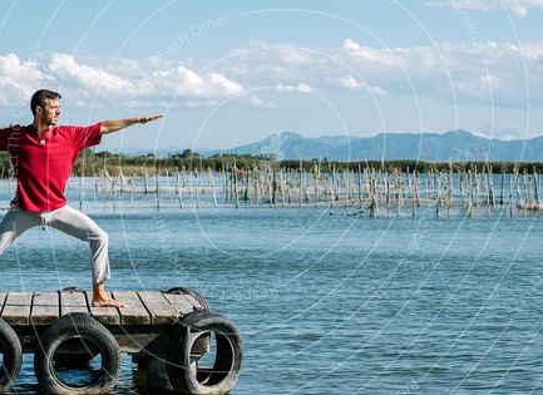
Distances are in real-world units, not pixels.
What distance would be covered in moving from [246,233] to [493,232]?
11.4 meters

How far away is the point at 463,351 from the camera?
21.2 m

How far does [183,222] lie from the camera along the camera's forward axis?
64.8 meters

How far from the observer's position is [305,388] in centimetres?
1727

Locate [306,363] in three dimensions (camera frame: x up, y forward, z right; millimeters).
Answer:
(-2580, 19586, 547)

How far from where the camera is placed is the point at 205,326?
49.7ft

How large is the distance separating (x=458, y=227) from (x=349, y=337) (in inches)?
1550

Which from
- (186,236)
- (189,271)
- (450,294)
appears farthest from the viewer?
(186,236)

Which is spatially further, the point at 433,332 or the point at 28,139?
the point at 433,332

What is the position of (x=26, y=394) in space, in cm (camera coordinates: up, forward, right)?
(-250, 1598, -311)

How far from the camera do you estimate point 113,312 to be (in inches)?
602

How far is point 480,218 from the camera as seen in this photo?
227 feet

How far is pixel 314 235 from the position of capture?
2206 inches

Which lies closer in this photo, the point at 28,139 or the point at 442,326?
the point at 28,139

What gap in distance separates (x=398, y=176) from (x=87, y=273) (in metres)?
46.4

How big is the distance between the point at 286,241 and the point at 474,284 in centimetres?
1780

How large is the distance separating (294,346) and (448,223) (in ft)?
143

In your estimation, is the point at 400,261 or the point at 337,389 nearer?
the point at 337,389

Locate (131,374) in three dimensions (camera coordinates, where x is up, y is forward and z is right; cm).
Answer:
(-252, 1789, -200)

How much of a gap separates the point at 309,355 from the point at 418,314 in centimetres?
709

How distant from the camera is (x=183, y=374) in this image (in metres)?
15.5

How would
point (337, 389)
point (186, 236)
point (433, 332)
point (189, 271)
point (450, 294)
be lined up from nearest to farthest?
1. point (337, 389)
2. point (433, 332)
3. point (450, 294)
4. point (189, 271)
5. point (186, 236)

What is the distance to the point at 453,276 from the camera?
36719 millimetres
